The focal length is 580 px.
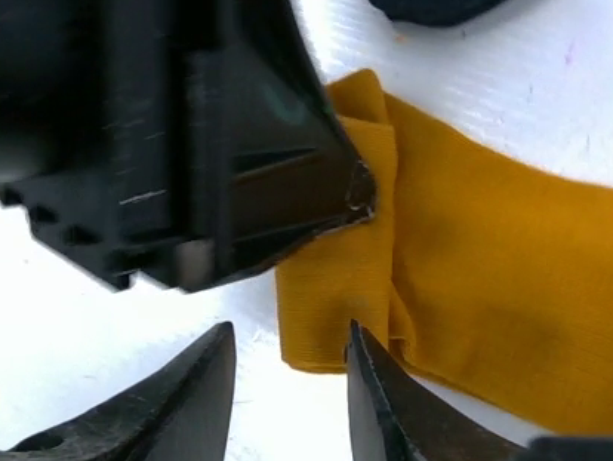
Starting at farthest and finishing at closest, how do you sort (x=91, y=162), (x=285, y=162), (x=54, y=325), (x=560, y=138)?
(x=54, y=325) > (x=560, y=138) > (x=285, y=162) > (x=91, y=162)

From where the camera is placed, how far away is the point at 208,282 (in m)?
0.115

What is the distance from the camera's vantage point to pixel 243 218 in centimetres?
13.9

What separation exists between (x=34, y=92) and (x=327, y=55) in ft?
0.468

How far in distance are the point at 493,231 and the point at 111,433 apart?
143 mm

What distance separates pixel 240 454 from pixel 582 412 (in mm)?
120

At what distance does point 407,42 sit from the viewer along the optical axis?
0.214 metres

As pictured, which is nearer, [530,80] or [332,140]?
[332,140]

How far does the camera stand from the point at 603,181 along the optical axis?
0.185 m

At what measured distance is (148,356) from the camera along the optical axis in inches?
9.13

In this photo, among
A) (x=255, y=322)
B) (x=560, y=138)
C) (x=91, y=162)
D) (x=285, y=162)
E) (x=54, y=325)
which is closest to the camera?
(x=91, y=162)

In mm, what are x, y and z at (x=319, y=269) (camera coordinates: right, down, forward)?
(4, 12, 185)

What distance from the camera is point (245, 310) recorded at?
0.724 feet

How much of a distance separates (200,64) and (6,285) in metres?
0.201

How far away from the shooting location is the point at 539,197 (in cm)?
18.7

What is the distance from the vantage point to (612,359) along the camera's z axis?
0.568 feet

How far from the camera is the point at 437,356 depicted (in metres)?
0.193

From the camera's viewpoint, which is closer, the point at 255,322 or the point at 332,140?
the point at 332,140

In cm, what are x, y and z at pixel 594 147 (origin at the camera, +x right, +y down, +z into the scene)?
(9.3, -2.7, 18.8)

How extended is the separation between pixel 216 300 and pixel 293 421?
0.180 ft

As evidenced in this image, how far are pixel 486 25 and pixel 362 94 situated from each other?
0.050m

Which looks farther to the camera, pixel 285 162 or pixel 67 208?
pixel 285 162

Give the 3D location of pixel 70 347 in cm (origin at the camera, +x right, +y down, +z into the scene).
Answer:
(-10.1, 5.0, 24.6)
